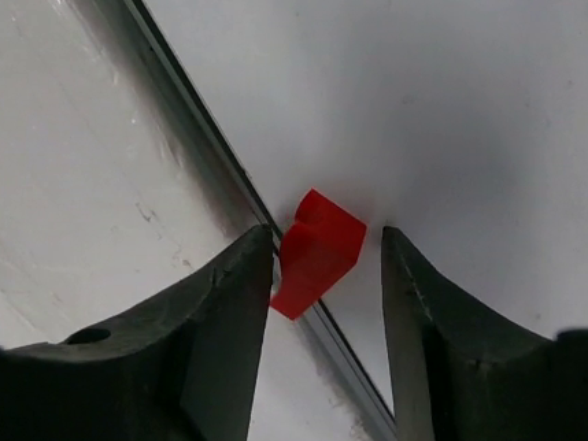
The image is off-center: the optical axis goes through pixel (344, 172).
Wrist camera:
### Determine the vector, in cm, from the camera's origin to the metal strip, with components along x right, y up, z forward.
(-4.6, 2.0, 14.0)

